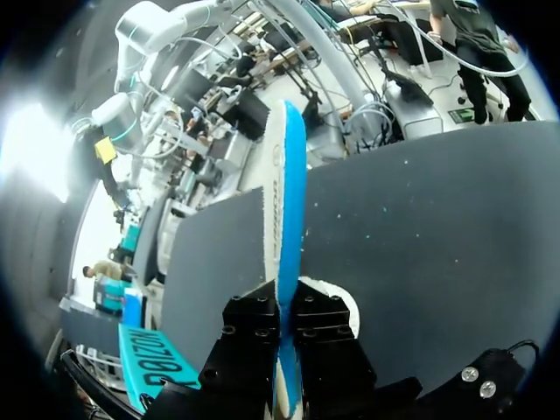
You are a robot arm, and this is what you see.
Q1. Could you tell me how far apart point [295, 84] and point [414, 158] really are?
A1. 115.1 inches

Q2. What's the range from the camera to point [414, 158]?
A2. 6.6 inches

Q3. What's nearer the camera in this picture, point [381, 235] or point [170, 169]?
A3. point [381, 235]

Q4. Report the depth difference of point [223, 185] with respect to point [361, 312].
A4. 74.5 inches

Q5. Give the 3D distance separating point [223, 185] and point [435, 200].
A5. 83.3 inches

